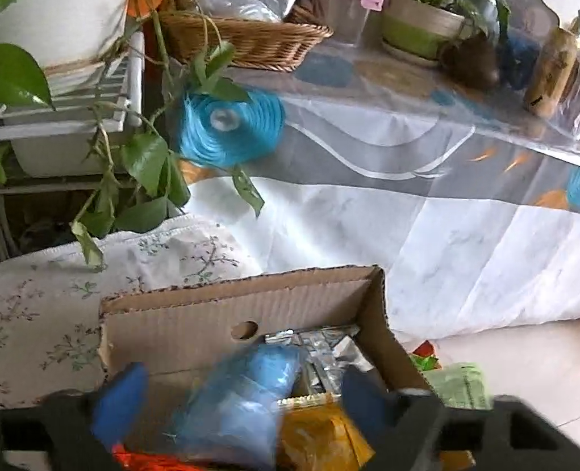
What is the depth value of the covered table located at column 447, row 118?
Approx. 45.1 centimeters
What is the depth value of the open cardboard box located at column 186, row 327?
Approx. 24.8 centimeters
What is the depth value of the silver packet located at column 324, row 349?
Approx. 28.0 centimeters
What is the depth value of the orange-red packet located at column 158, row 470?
Approx. 16.4 centimeters
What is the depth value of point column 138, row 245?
Approx. 39.7 centimeters
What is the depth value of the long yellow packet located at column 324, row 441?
Approx. 18.7 centimeters
